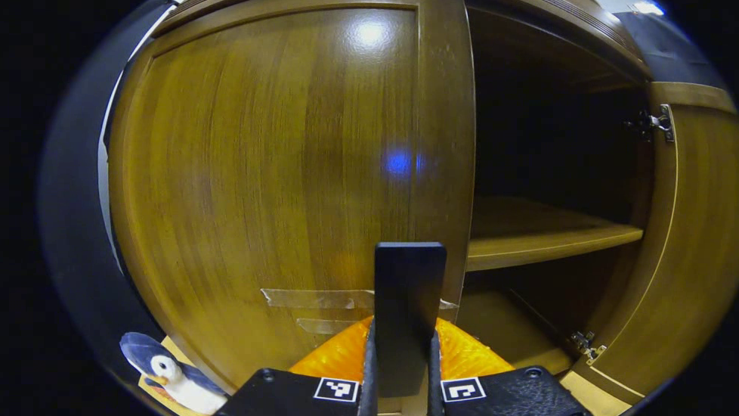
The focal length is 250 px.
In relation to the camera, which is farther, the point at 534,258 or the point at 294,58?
the point at 534,258

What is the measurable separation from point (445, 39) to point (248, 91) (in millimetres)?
114

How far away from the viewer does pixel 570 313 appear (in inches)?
9.99

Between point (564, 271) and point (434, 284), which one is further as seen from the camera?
point (564, 271)

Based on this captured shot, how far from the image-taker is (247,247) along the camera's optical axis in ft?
0.42

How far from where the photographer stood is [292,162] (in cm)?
11.8

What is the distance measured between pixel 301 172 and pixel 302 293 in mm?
82

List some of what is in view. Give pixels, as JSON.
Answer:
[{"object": "brown wooden shoe cabinet", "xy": [551, 134]}]

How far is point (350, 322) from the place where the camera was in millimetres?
142

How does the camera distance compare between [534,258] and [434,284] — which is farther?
[534,258]

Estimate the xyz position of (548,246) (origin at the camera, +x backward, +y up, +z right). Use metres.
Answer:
(-0.134, -0.031, 0.124)

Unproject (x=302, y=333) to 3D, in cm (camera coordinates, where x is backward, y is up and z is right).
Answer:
(-14.5, -9.9, -5.0)

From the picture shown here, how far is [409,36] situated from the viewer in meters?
0.10

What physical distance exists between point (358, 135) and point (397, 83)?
3.7 cm

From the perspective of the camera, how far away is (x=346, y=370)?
0.260 feet

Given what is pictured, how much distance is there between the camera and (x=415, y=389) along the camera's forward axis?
11.2 centimetres

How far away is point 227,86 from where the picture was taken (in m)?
0.10

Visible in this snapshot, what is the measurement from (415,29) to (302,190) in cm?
12.1
